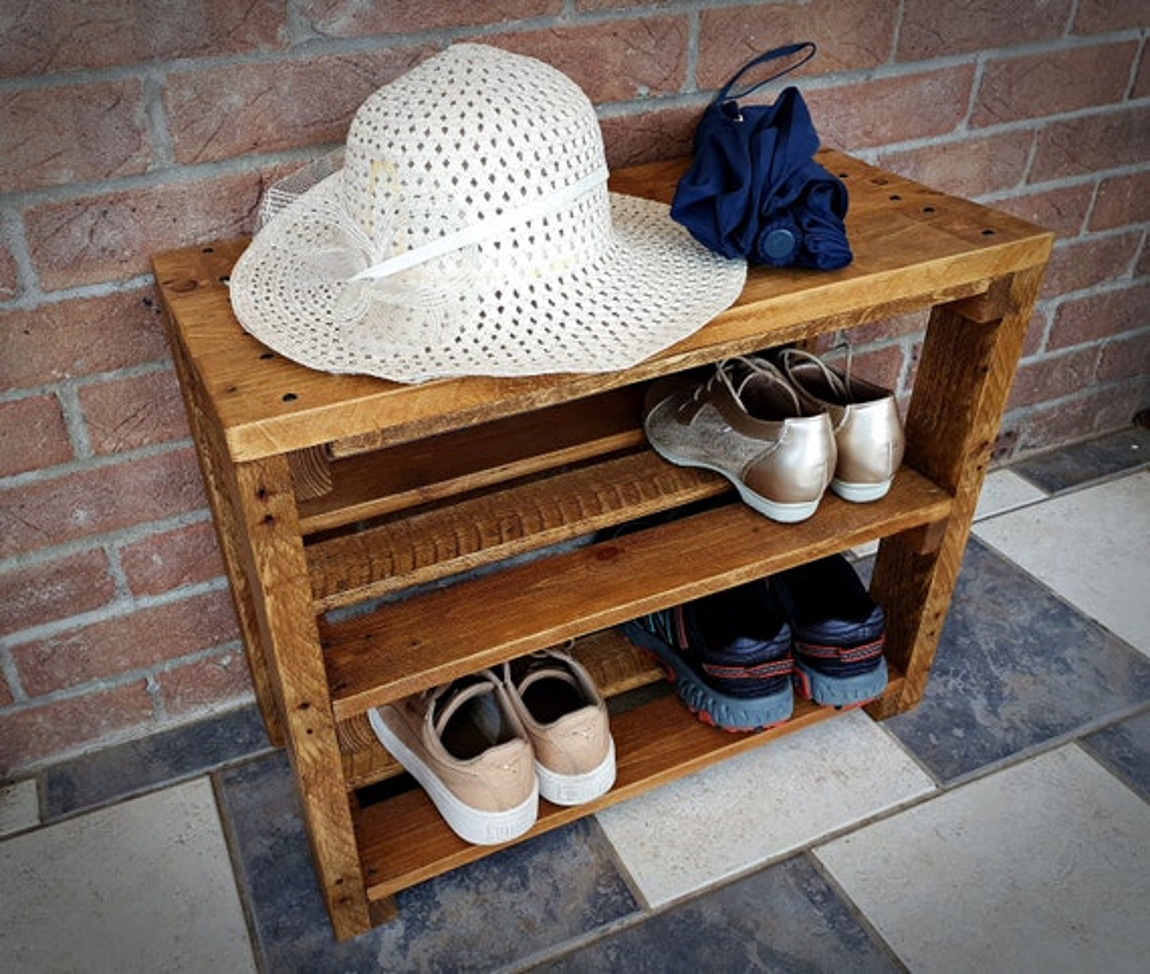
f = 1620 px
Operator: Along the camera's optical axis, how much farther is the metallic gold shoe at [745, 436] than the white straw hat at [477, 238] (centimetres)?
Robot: 20
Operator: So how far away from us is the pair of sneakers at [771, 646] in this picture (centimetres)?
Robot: 128
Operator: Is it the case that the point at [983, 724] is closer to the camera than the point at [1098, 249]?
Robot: yes
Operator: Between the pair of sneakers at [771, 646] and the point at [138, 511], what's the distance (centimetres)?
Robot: 51
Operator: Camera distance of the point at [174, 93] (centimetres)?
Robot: 113
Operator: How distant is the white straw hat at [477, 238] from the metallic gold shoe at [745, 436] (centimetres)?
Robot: 30
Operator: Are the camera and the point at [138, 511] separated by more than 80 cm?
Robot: yes
